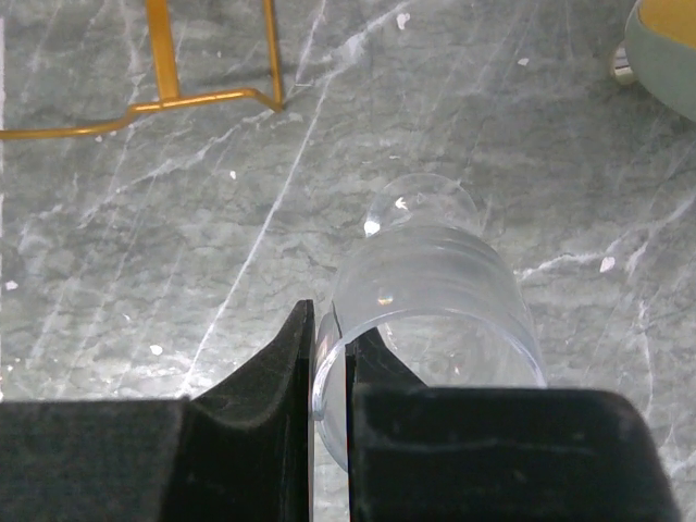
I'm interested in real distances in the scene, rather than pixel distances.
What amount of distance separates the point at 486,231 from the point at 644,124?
0.11 meters

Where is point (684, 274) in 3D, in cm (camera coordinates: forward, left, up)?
(28.2, -20.6, -0.8)

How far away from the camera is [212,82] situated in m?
0.30

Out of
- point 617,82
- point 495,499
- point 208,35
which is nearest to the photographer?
point 495,499

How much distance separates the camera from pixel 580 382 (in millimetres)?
297

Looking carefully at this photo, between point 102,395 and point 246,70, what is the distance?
24.2cm

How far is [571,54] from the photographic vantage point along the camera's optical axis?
27.3 cm

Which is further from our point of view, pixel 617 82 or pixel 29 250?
pixel 29 250

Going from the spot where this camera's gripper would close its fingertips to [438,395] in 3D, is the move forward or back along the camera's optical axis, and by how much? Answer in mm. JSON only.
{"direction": "back", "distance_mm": 116}

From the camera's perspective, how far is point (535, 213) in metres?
0.29

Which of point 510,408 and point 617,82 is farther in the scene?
point 617,82

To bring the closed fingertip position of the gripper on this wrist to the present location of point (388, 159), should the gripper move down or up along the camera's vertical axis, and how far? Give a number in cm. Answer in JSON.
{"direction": "up", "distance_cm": 8.1}

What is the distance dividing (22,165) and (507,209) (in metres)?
0.32

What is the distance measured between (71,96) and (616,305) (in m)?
0.37

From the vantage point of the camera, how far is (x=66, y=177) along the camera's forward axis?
0.32 meters

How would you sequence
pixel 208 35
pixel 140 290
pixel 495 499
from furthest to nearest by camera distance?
pixel 140 290 > pixel 208 35 > pixel 495 499

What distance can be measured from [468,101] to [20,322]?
33.6 cm

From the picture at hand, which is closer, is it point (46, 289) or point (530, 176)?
point (530, 176)

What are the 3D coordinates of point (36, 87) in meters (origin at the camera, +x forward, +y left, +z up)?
(0.309, 0.204, 0.114)

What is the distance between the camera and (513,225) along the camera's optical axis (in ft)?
0.95

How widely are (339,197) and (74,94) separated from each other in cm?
18.6

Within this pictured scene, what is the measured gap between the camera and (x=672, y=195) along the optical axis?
10.92 inches

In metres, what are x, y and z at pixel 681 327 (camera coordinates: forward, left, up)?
(0.287, -0.207, -0.042)

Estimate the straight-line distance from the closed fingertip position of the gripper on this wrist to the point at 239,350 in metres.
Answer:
0.19

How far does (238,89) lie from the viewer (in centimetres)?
29.4

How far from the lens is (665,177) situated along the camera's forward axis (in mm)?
277

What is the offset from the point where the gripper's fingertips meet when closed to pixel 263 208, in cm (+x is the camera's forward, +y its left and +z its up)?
(15.5, 5.1, 5.2)
